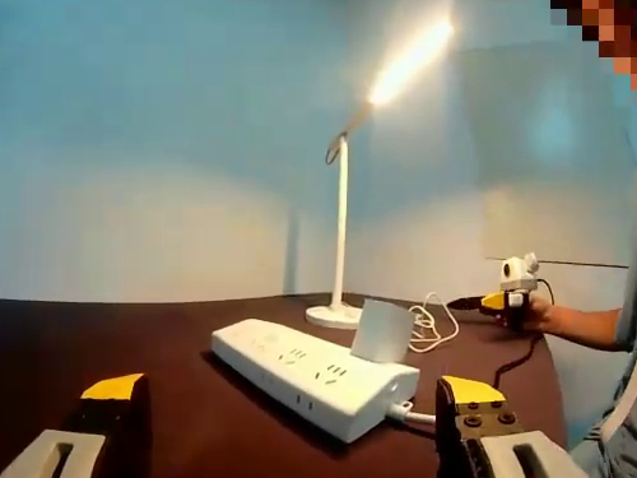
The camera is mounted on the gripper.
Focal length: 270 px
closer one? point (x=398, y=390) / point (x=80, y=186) point (x=398, y=390)
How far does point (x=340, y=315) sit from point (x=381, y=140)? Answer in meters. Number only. 0.761
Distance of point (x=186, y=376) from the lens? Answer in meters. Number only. 0.215
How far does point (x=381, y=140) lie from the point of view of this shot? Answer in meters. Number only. 1.010
